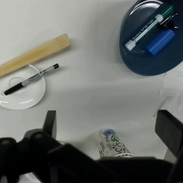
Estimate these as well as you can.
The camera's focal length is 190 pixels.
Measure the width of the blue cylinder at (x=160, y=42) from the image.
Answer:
Somewhere near 1.1 in.
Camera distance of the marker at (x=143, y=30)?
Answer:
That's 15.6 in.
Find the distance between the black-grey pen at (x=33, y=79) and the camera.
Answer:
The camera is 15.5 in from the black-grey pen at (x=33, y=79).
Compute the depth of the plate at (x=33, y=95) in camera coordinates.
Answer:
The plate at (x=33, y=95) sits about 17.1 in away.
